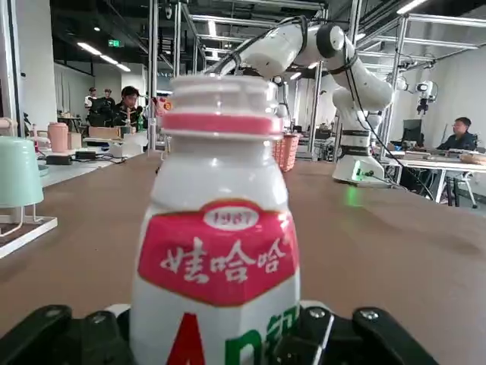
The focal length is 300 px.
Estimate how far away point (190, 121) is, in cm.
8.3
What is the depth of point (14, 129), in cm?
48.6
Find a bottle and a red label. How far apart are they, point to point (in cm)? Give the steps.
Bottle: pixel (216, 296), depth ≈ 7.6 cm
Red label: pixel (220, 255), depth ≈ 7.7 cm
Difference across the image ≈ 1.1 cm
Depth difference = 7.7 − 7.6 = 0.1 cm
Straight-line distance = √(difference across the image² + depth difference²) = √(1.1² + 0.1²) = 1.1 cm
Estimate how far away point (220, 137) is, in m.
0.082
